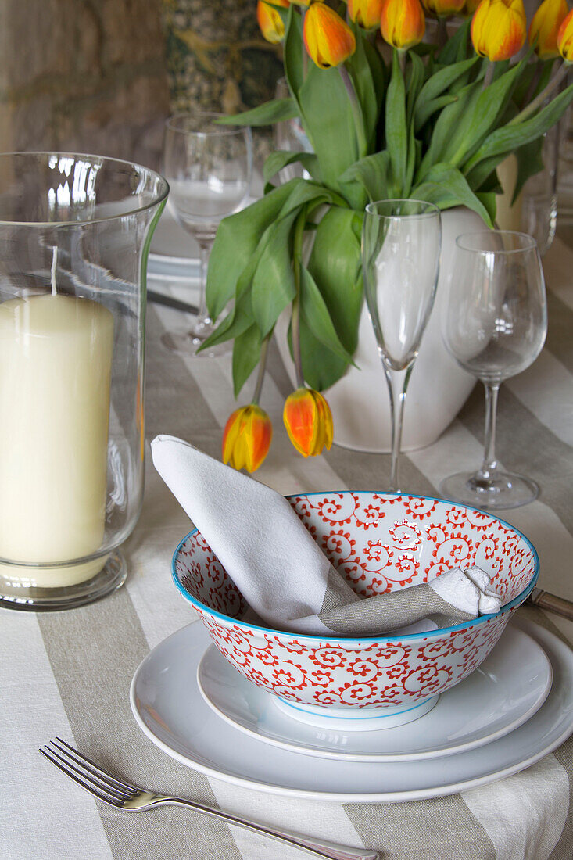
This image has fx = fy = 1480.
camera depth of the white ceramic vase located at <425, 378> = 43.3 in
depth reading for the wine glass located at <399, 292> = 36.8 in
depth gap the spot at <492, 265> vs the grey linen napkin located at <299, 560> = 8.0 in
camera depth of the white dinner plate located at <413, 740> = 28.7 in
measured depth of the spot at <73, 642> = 33.2 in
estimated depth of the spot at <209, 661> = 31.2 in
